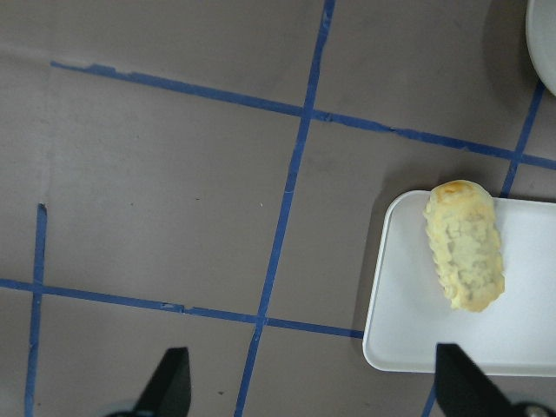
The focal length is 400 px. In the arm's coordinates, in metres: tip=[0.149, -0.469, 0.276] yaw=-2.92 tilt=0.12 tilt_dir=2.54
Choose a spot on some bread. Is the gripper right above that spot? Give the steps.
Bread: at (464, 238)
Spot straight below the gripper: (270, 213)
Error right in the image ≈ 0.190 m
Error up in the image ≈ -0.024 m
Image right, in the arm's axes = (cos(yaw), sin(yaw)) = (cos(-2.92), sin(-2.92)) = (-0.976, -0.220)
Image up, in the arm's axes = (-sin(yaw), cos(yaw)) = (0.220, -0.976)
Move = error right × image right + error up × image up = 0.190 × (-0.976, -0.220) + (-0.024) × (0.220, -0.976) = (-0.191, -0.018) m
Goal = tip + move = (0.149, -0.469) + (-0.191, -0.018) = (-0.042, -0.487) m
Length of the move = √((-0.191)² + (-0.018)²) = 0.192 m
Lined up (within 0.02 m)? 0.192 ≥ 0.02, so no
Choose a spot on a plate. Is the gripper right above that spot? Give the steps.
Plate: at (508, 338)
Spot straight below the gripper: (270, 213)
Error right in the image ≈ 0.286 m
Error up in the image ≈ -0.169 m
Image right, in the arm's axes = (cos(yaw), sin(yaw)) = (cos(-2.92), sin(-2.92)) = (-0.976, -0.220)
Image up, in the arm's axes = (-sin(yaw), cos(yaw)) = (0.220, -0.976)
Move = error right × image right + error up × image up = 0.286 × (-0.976, -0.220) + (-0.169) × (0.220, -0.976) = (-0.316, 0.102) m
Goal = tip + move = (0.149, -0.469) + (-0.316, 0.102) = (-0.167, -0.367) m
Length of the move = √((-0.316)² + 0.102²) = 0.332 m
Lined up (within 0.02 m)? 0.332 ≥ 0.02, so no
